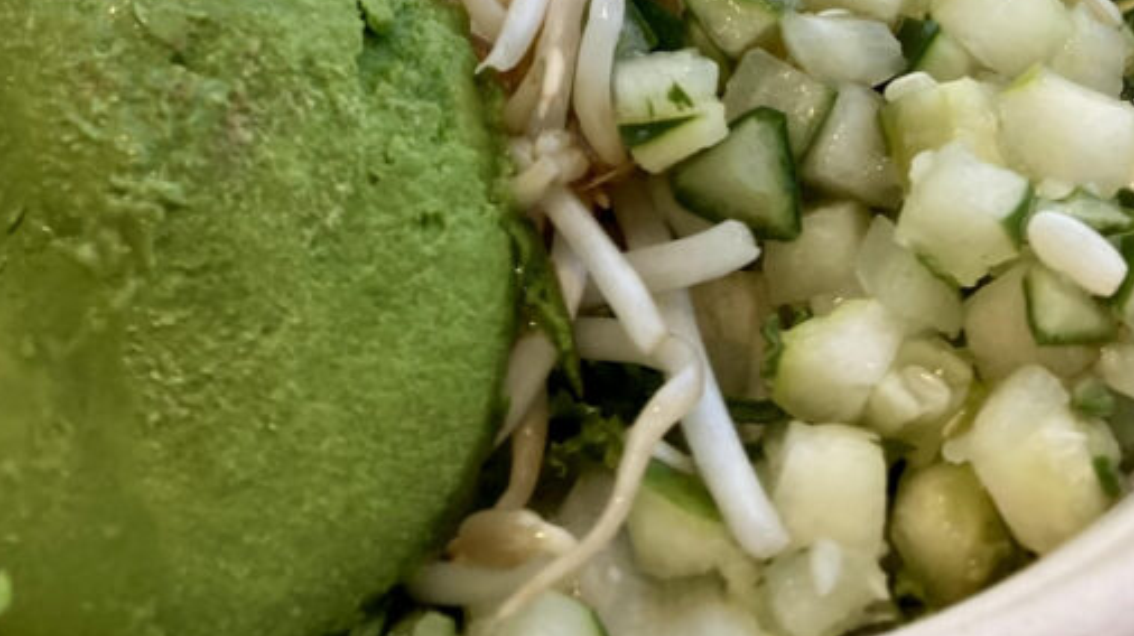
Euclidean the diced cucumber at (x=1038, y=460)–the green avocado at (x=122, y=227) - 0.082m
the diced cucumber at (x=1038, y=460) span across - 0.012m
